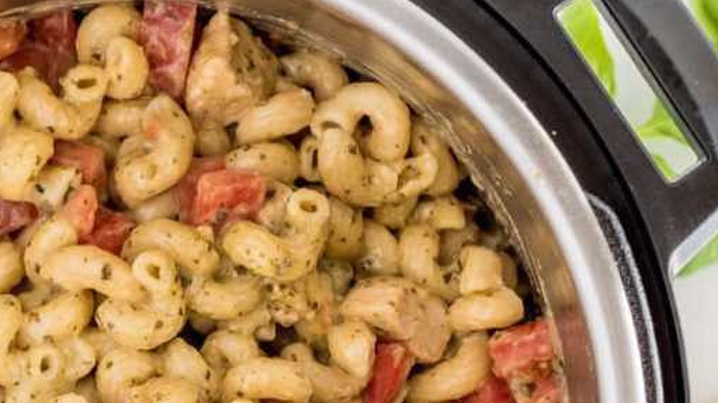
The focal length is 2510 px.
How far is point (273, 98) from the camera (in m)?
0.589
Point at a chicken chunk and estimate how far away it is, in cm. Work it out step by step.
Location: (401, 315)
Edges: (351, 289), (447, 340)
Size in the image = √((447 − 351)² + (340 − 289)²) = 109 px
Physical size ≈ 2.5 cm
Depth = focal length × physical size / size in the image = 2510 × 2.5 / 109 = 57.6 cm
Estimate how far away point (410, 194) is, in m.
0.590
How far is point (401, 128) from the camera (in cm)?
58.0
